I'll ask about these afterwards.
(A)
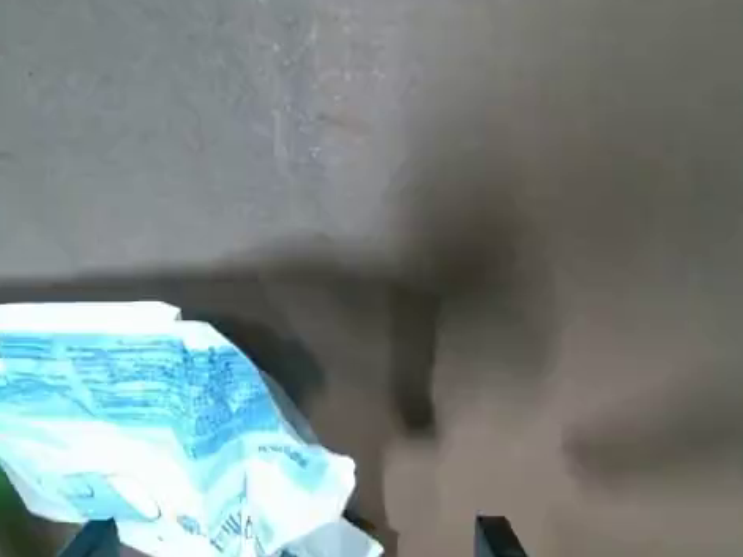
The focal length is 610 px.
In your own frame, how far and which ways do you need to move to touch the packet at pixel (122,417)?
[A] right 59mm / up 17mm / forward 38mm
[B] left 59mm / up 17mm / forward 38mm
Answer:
B
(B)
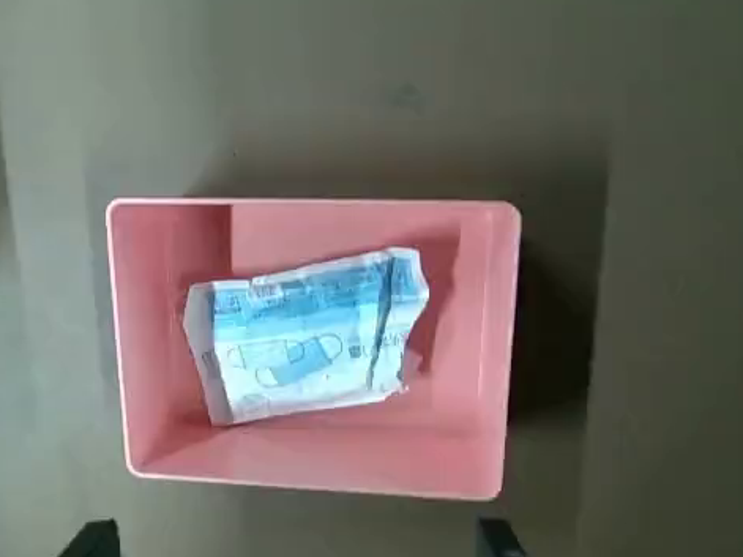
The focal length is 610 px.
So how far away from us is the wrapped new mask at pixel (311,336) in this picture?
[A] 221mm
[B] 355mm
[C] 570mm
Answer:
C
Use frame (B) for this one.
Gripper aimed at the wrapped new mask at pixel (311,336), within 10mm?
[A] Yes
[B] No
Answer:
B
